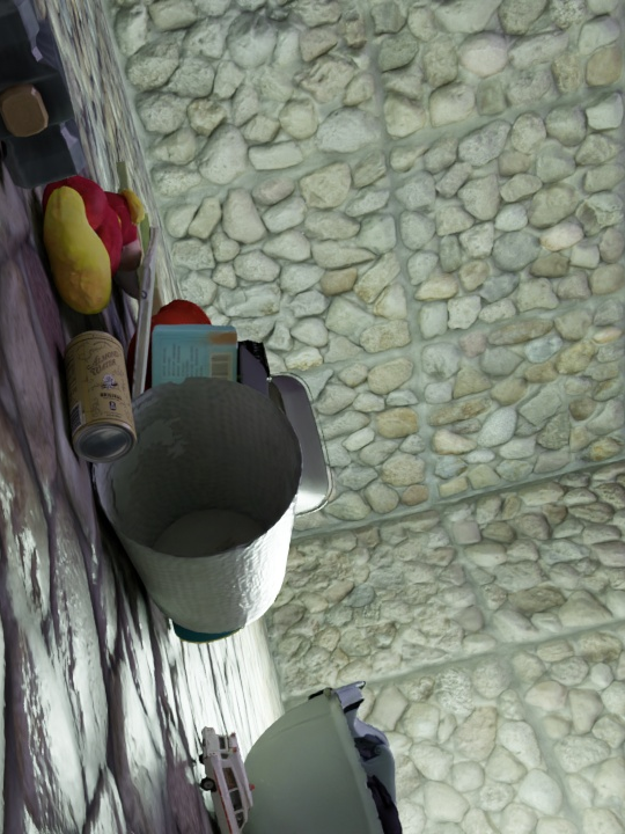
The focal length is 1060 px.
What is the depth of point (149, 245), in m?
1.148
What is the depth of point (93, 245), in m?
0.714
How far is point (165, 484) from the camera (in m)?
0.670
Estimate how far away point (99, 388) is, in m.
0.633
